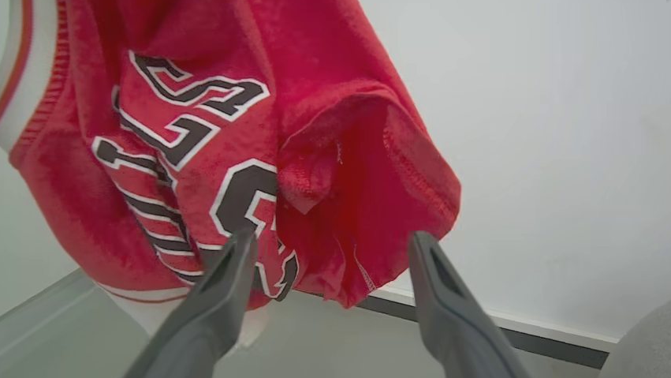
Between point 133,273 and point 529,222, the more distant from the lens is point 529,222.
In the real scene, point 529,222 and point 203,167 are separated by 58.5 cm, point to point.
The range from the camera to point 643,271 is 56.6 cm.
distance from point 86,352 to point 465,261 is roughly 77.1 cm
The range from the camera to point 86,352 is 74.3 cm.
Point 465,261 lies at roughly 68.3 cm from the camera.
